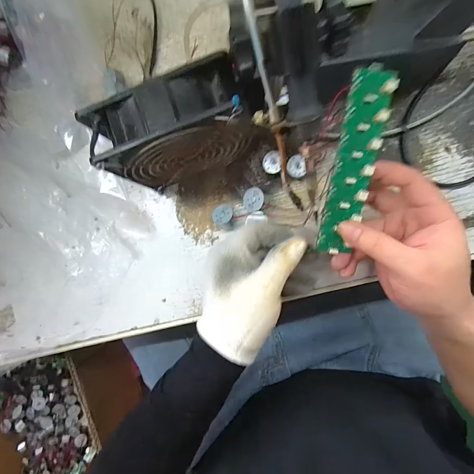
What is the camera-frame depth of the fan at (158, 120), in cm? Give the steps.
Edges: (89, 157), (240, 95)
True size across the view: about 14.7 cm
Apparent size = sqrt((240 - 89)^2 + (157 - 95)^2) = 163 px
Focal length: about 280 px
Depth = focal length * true size / apparent size = 280 * 14.7 / 163 = 25.3 cm
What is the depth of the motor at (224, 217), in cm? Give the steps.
Edges: (224, 204), (224, 230)
True size across the view: about 2.8 cm
Apparent size = 230 - 204 = 26 px
Depth = focal length * true size / apparent size = 280 * 2.8 / 26 = 30.2 cm
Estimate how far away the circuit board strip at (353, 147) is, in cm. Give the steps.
Edges: (380, 64), (327, 253)
True size across the view: about 15.4 cm
Apparent size = sqrt((380 - 327)^2 + (253 - 64)^2) = 196 px
Depth = focal length * true size / apparent size = 280 * 15.4 / 196 = 22.0 cm
